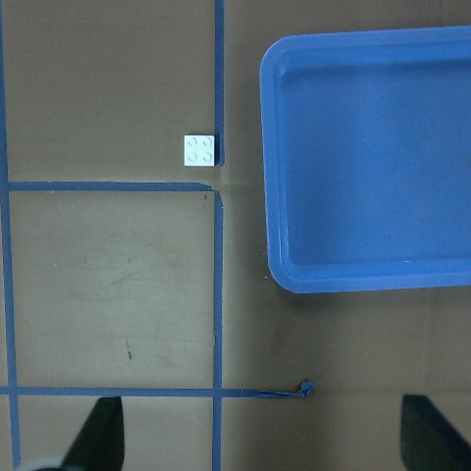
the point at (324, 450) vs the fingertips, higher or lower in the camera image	lower
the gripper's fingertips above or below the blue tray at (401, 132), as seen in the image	below
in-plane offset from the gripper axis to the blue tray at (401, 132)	right 7.0 inches, up 5.3 inches
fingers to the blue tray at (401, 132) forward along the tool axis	13.9 inches
